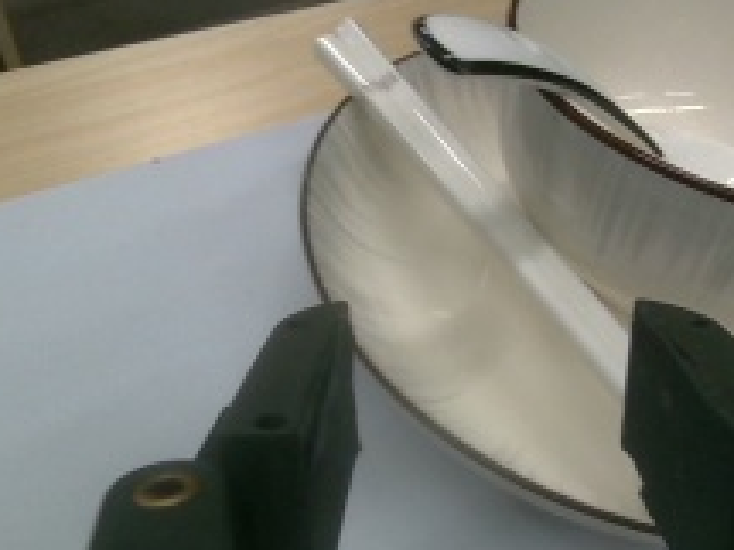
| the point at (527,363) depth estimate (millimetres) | 182 |
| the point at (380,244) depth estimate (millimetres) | 202 |
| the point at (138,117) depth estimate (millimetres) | 289 |
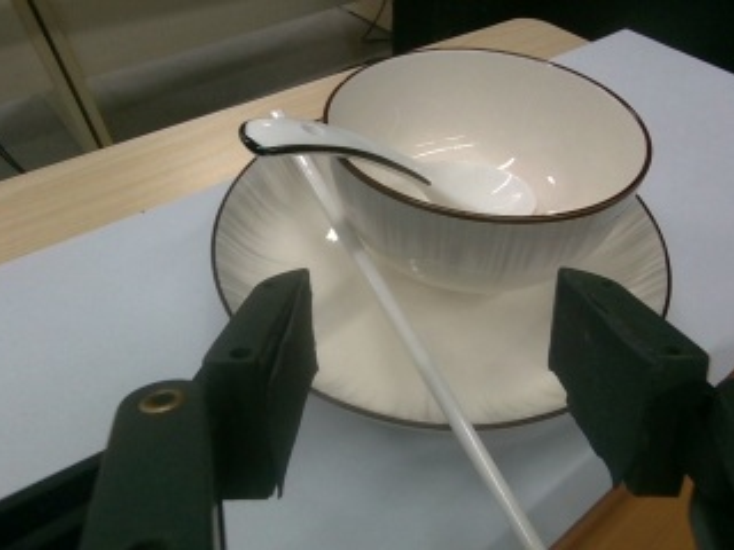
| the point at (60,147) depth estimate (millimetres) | 1445 |
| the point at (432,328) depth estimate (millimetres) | 196 |
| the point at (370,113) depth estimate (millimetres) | 201 |
